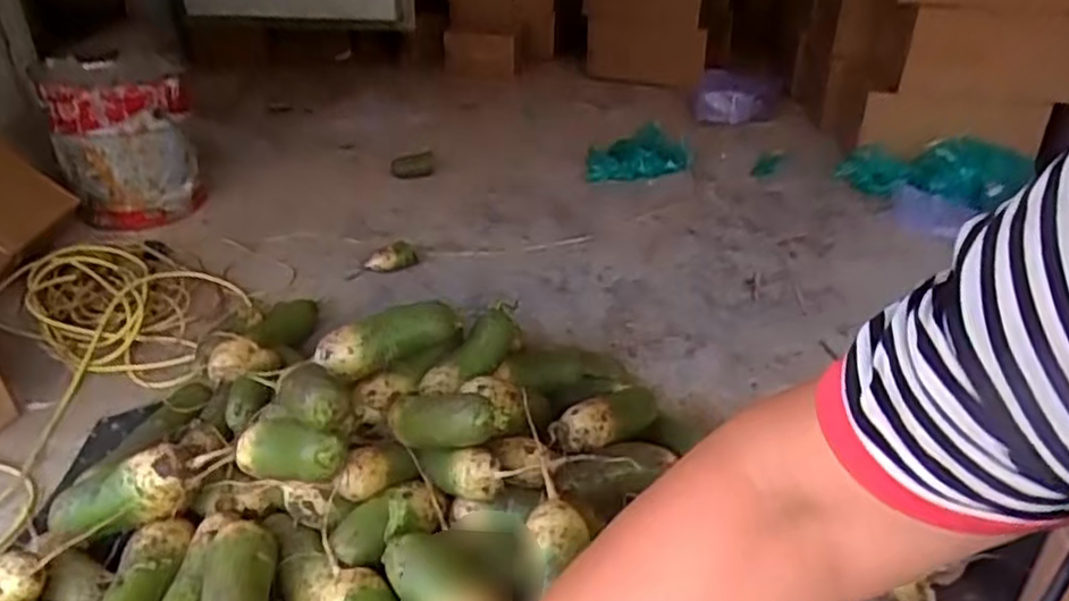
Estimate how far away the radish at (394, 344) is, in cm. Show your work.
Opposite edges: (319, 365), (451, 306)
Actual size ≈ 17.2 cm
Size in the image = √((451 - 319)² + (365 - 306)²) = 145 px
Focal length ≈ 770 px
Depth = focal length · actual size / size in the image = 770 · 17.2 / 145 = 91.3 cm
